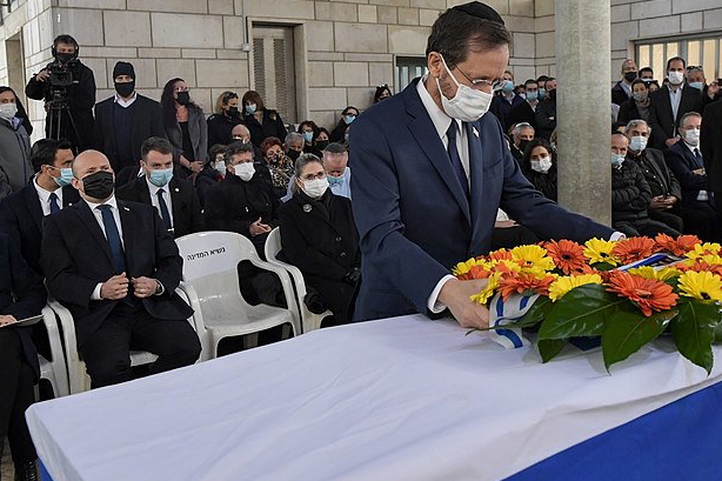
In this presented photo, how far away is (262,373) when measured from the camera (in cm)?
168

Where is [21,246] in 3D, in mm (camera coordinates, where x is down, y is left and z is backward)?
(34, 1906, -4659)

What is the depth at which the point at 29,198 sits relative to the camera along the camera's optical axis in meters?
4.76

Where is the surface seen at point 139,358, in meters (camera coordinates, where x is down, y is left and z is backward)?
(0.57, 1.08, -4.01)

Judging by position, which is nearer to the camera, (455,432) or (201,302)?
(455,432)

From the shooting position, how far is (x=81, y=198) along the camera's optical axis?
4.54m

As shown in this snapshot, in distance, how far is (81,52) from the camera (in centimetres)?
985

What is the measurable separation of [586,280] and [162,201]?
169 inches

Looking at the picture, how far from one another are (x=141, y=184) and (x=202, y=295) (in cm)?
104

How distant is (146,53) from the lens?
1030 centimetres

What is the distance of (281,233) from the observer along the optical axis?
517cm

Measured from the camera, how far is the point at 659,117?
8.96m

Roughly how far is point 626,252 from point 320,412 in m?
1.00

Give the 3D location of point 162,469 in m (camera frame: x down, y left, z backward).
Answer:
(0.35, 0.30, -1.25)

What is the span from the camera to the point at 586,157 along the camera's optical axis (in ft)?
19.9

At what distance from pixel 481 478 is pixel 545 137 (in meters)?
9.54

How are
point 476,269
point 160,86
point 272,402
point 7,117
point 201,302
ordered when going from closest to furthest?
point 272,402 → point 476,269 → point 201,302 → point 7,117 → point 160,86

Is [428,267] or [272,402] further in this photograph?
[428,267]

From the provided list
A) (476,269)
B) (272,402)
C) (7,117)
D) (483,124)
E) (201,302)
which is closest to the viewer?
(272,402)

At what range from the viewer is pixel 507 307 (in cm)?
170

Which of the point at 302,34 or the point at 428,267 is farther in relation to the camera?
the point at 302,34

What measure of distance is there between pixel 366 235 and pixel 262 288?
3031 mm

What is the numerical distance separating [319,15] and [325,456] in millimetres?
11138
